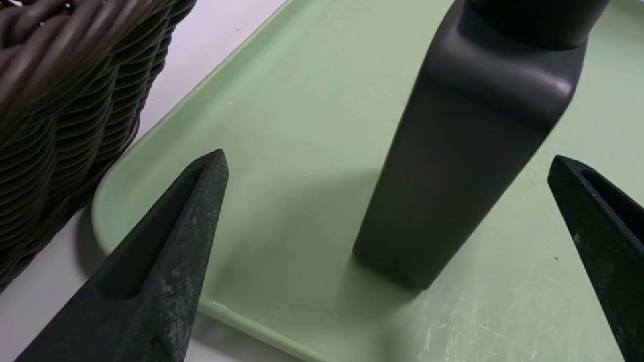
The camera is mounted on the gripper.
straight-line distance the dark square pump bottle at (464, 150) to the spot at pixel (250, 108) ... 132 millimetres
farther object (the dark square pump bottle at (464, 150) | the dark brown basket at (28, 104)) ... the dark square pump bottle
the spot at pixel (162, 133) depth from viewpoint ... 186 millimetres
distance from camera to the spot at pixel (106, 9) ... 91 millimetres
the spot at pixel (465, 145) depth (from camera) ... 104 millimetres
